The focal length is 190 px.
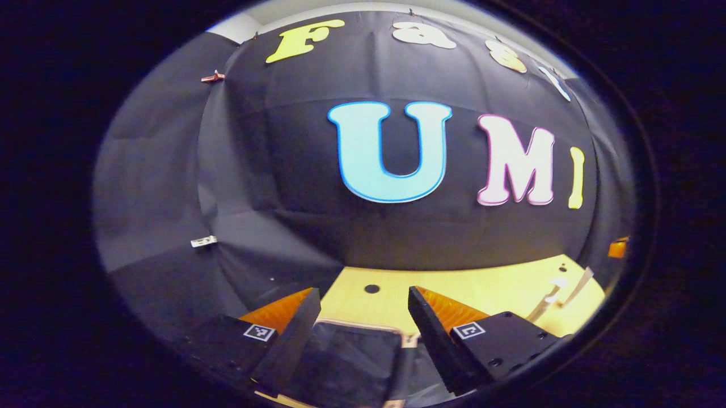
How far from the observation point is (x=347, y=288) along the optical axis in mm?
577

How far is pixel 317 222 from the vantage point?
24.06 inches

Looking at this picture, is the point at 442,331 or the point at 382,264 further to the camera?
the point at 382,264

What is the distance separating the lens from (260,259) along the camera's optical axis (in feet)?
1.852

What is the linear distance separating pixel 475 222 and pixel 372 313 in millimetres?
454

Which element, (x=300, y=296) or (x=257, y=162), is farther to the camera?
(x=257, y=162)

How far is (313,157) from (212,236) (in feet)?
1.542

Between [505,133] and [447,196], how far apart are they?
31.6cm

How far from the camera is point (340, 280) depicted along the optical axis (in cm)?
62.2

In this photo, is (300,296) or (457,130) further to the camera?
(457,130)

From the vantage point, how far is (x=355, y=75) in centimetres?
40.0

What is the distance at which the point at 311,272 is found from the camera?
0.670 metres

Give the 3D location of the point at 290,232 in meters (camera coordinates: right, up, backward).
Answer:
(-0.285, -0.105, -0.636)

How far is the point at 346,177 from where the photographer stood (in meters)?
0.520

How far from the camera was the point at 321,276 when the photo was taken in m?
0.686

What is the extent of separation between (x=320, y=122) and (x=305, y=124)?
0.167 ft

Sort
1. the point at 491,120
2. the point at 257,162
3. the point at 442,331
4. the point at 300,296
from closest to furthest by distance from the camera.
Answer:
1. the point at 442,331
2. the point at 300,296
3. the point at 491,120
4. the point at 257,162

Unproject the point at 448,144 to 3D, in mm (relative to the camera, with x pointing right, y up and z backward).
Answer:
(229, 202, -451)

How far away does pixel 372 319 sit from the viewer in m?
0.426

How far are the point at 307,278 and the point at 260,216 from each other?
0.330 meters

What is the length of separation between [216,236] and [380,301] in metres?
0.605

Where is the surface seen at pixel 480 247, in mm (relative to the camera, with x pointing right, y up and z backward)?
(405, -162, -555)

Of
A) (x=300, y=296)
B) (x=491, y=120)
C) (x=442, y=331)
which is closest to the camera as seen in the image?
(x=442, y=331)
